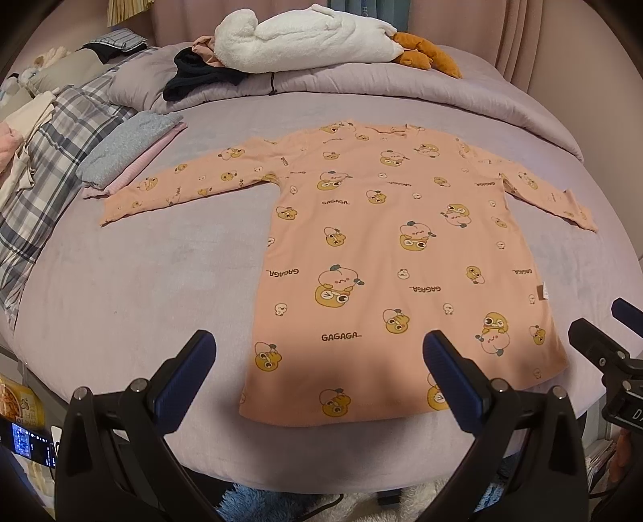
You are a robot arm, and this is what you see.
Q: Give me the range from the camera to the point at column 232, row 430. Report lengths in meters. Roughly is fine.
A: 0.15 meters
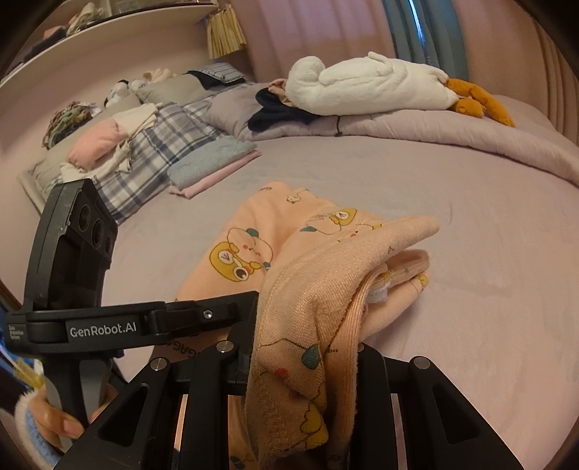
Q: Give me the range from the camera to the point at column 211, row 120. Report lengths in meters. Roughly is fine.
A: 0.66 meters
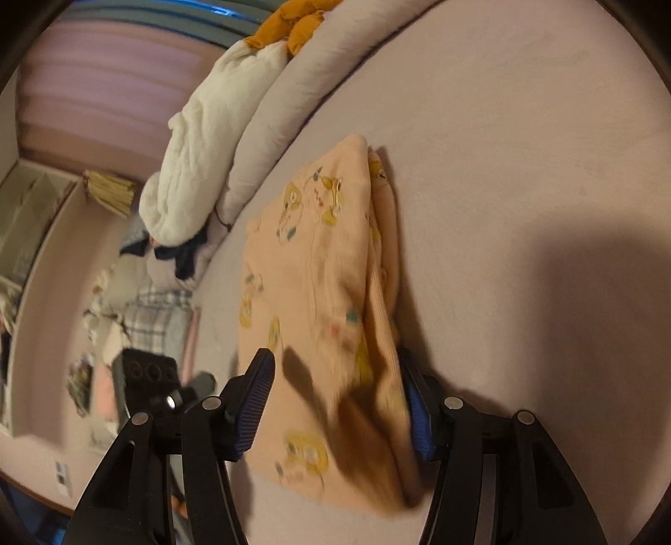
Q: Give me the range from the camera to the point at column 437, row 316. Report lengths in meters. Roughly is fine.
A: 0.09 meters
